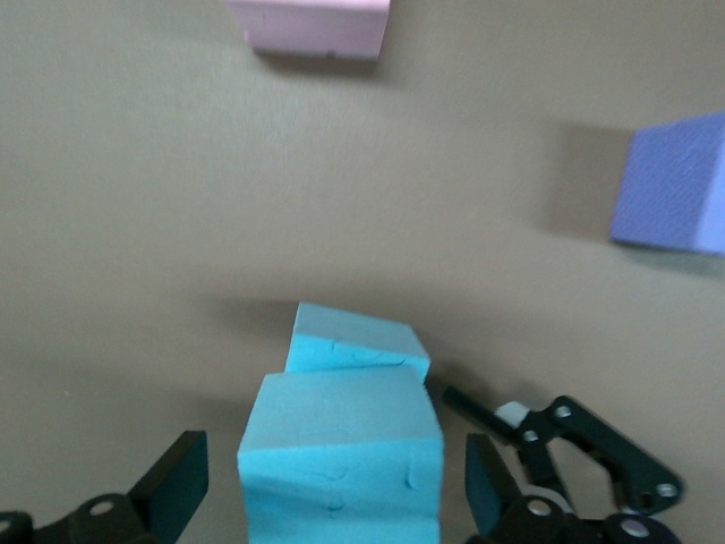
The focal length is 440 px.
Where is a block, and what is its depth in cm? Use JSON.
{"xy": [671, 204], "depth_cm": 20.1}
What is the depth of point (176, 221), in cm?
22.4
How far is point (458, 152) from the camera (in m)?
0.228
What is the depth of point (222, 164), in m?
0.221
